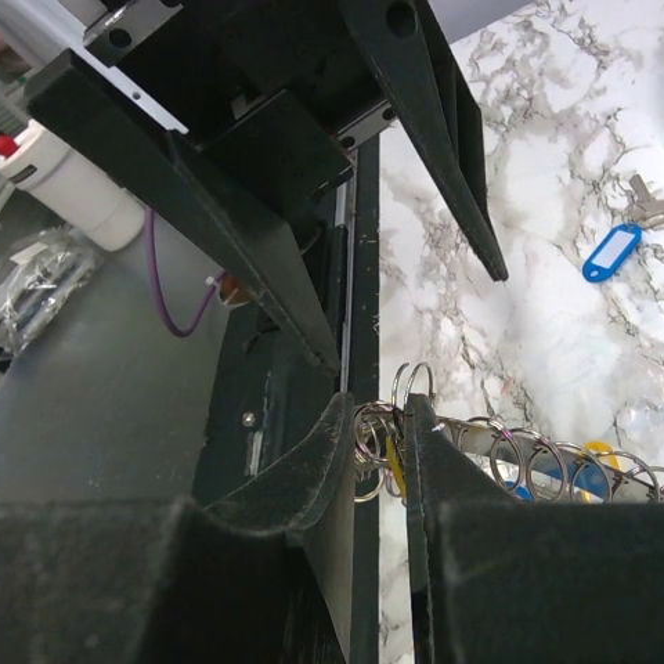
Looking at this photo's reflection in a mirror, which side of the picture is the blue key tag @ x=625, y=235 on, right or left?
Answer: left
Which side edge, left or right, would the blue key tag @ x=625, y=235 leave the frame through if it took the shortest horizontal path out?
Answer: right
